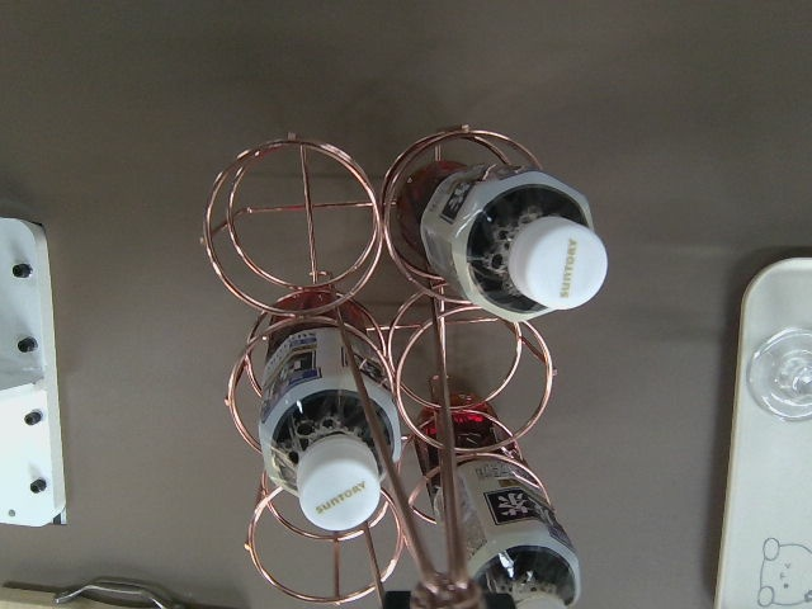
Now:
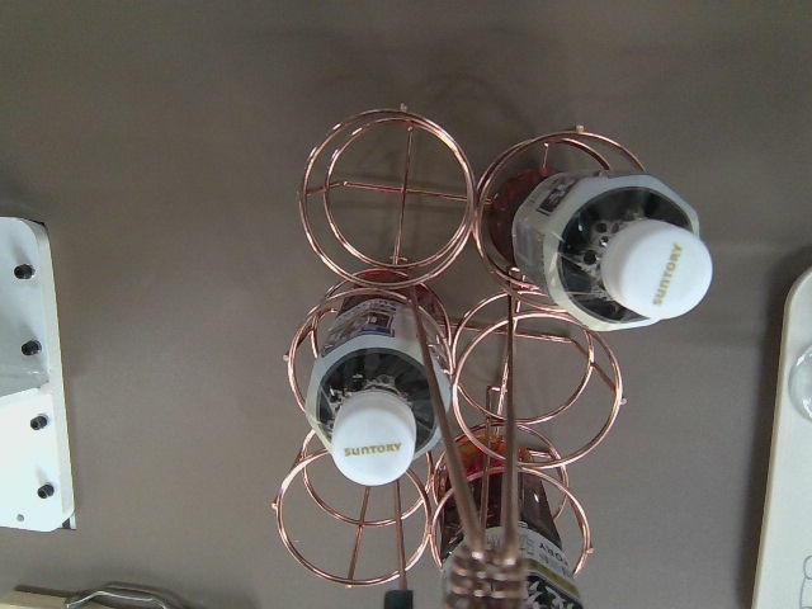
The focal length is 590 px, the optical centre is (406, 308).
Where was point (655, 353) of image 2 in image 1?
[623, 348]
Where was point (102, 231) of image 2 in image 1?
[98, 232]
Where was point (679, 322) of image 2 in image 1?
[645, 319]
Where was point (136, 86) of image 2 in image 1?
[134, 95]
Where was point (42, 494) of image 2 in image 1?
[35, 488]
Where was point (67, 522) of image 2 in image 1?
[58, 517]
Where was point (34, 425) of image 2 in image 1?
[29, 421]
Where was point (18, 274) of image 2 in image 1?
[16, 273]
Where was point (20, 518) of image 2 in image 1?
[12, 513]
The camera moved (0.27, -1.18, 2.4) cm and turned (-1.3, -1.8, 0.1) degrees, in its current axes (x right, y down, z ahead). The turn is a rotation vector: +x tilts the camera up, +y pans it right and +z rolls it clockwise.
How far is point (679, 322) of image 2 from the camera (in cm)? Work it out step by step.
Match in image 1: (645, 319)
Lens distortion: small
With the camera's turn undone = (645, 319) rotated by (1.3, 1.8, -0.1) degrees = (667, 305)
Parallax in y = 305 - 322 = -17 px
Pixels from centre = 305 - 308 = -3 px
Depth = (focal length × move down - pixels from centre × move ahead) / parallax = (590 × (-1.18) - (-3) × 2.4) / (-17) = (-696.2 - (-7.2)) / (-17) = -689 / (-17) = 40.5 cm
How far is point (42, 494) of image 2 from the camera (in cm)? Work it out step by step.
Match in image 1: (35, 488)
Lens distortion: small
With the camera's turn undone = (35, 488) rotated by (1.3, 1.8, -0.1) degrees = (63, 471)
Parallax in y = 471 - 494 = -23 px
Pixels from centre = 471 - 308 = 163 px
Depth = (focal length × move down - pixels from centre × move ahead) / parallax = (590 × (-1.18) - 163 × 2.4) / (-23) = (-696.2 - 391.2) / (-23) = -1087.4 / (-23) = 47.3 cm
